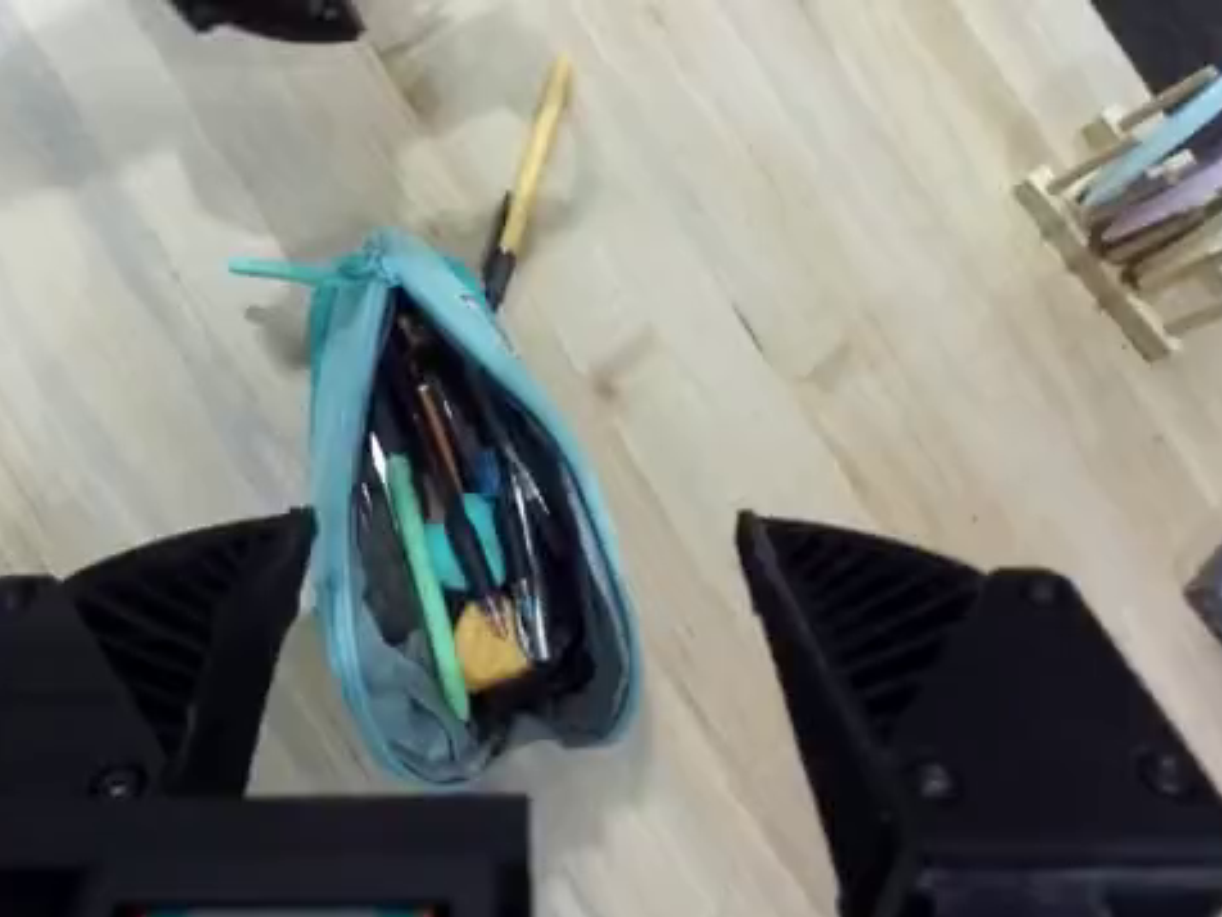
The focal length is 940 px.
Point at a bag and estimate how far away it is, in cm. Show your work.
Pixel: (435, 748)
Opposite edges: (382, 229), (508, 746)
Size in the image = √((508 − 382)² + (746 − 229)²) = 532 px
Real size ≈ 21.8 cm
Depth = focal length × real size ÷ size in the image = 940 × 21.8 ÷ 532 = 38.5 cm
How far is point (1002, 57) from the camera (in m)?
0.55
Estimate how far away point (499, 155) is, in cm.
46.8
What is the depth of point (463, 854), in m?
0.10
